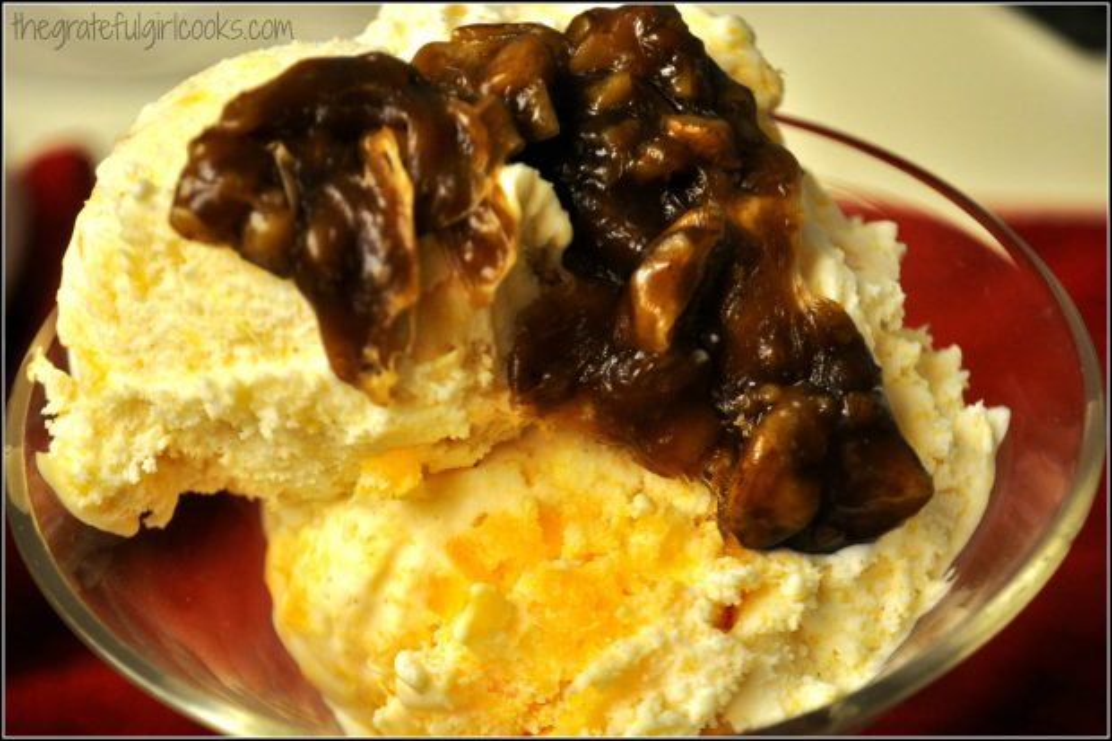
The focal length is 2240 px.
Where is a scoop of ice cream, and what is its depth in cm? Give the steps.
Position in the image: (251, 343)
Endpoints: (58, 332), (494, 354)
Apparent size = √((494 - 58)² + (354 - 332)²) = 437 px
True size ≈ 4.7 cm
Distance from the camera = focal length · true size / apparent size = 2240 · 4.7 / 437 = 24.1 cm
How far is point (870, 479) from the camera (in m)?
0.242
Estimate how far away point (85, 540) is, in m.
0.258
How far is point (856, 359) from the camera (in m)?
0.245
